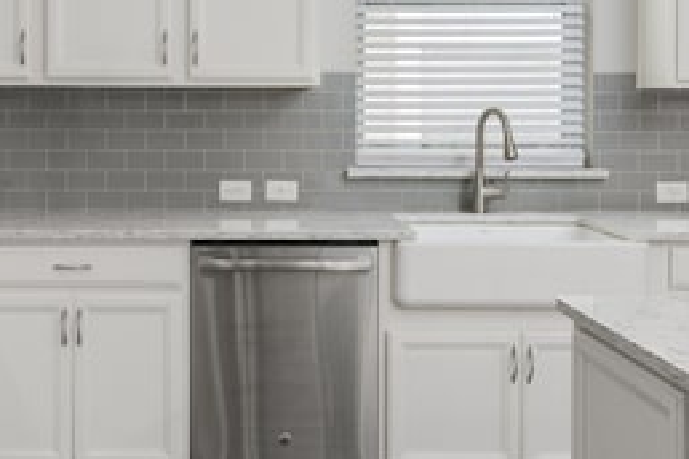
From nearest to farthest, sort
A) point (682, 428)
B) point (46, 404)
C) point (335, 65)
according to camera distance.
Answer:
1. point (682, 428)
2. point (46, 404)
3. point (335, 65)

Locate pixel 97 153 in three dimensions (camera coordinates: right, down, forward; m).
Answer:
(-0.92, -0.28, 4.04)

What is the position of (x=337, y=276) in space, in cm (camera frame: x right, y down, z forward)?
(-3, 15, 360)

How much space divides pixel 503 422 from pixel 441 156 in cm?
106

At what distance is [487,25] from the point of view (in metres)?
4.29

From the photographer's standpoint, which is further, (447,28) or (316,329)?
(447,28)

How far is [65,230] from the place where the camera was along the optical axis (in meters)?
3.45

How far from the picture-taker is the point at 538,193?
4.32 m

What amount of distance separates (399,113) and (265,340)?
1153mm

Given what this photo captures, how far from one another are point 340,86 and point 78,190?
41.9 inches

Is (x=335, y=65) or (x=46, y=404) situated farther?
(x=335, y=65)

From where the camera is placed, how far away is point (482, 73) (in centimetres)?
430

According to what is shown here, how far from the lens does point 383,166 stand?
4252 millimetres

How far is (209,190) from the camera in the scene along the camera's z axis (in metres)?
4.12

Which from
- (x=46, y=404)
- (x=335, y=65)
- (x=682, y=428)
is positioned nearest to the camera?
(x=682, y=428)

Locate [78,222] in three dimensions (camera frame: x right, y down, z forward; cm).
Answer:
(-88, -2, 361)

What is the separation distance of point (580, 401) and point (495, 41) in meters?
2.19

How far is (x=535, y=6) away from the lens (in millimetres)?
4287

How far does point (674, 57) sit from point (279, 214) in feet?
4.88

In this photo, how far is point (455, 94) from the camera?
14.1ft

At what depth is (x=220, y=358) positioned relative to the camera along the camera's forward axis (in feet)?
11.7

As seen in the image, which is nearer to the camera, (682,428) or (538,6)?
(682,428)

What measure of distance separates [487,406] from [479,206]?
775 millimetres
